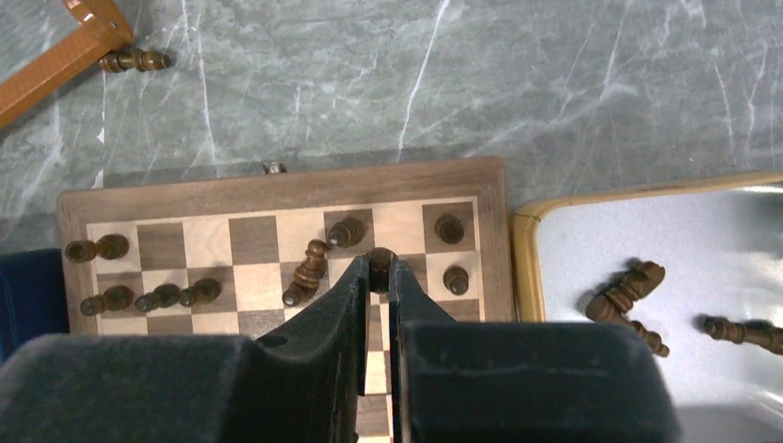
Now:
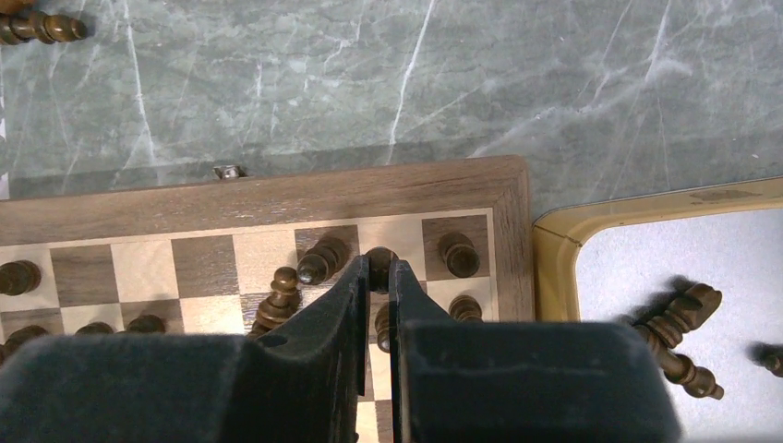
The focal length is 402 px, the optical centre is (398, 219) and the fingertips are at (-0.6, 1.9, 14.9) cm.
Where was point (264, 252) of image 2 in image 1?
[300, 229]
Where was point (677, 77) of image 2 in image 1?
[625, 97]
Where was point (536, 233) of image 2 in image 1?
[514, 218]
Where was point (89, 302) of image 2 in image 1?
[164, 267]
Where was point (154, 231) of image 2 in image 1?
[216, 212]
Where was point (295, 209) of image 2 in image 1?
[324, 196]
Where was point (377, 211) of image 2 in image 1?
[387, 198]
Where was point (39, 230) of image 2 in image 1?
[129, 211]
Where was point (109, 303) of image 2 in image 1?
[179, 268]
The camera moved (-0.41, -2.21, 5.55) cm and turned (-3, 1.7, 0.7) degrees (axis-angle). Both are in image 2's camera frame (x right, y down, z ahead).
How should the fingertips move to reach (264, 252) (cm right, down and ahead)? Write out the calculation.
Match in image 1: (300, 229)
Lens distortion: small
With the camera's turn undone = (300, 229) rotated by (3, -1.7, -0.7) degrees = (287, 209)
Parallax in y = 209 - 252 = -43 px
Pixels from centre = 209 - 219 = -10 px
Depth = (focal length · move down - pixels from centre · move ahead) / parallax = (402 · (-2.21) - (-10) · 5.55) / (-43) = (-888.42 - (-55.5)) / (-43) = -832.92 / (-43) = 19.4 cm
Right of the camera = (x - centre x) · depth / focal length = (264 - 398) · 19.4 / 402 = -6.5 cm
Down from the camera = (y - centre y) · depth / focal length = (252 - 219) · 19.4 / 402 = 1.6 cm
From the fingertips = (right, down, depth) - fingertips = (-6.5, 1.6, 19.4) - (-0.6, 1.9, 14.9) = (-5.9, -0.3, 4.5) cm
Would closing now pinch that exact spot? no
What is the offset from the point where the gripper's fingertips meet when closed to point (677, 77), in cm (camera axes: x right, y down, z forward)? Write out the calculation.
Match in image 1: (625, 97)
Lens distortion: small
With the camera's turn undone = (625, 97) rotated by (3, -1.7, -0.7) degrees = (612, 73)
Parallax in x = 612 - 677 = -65 px
Pixels from centre = 612 - 398 = 214 px
Depth = (focal length · move right - pixels from centre · move ahead) / parallax = (402 · (-0.41) - 214 · 5.55) / (-65) = (-164.82 - 1187.7) / (-65) = -1352.52 / (-65) = 20.8 cm
Right of the camera ≈ 14.6 cm
Down from the camera ≈ -7.5 cm
From the fingertips = (right, down, depth) - fingertips = (14.6, -7.5, 20.8) - (-0.6, 1.9, 14.9) = (15.2, -9.4, 5.9) cm
Would closing now pinch that exact spot? no
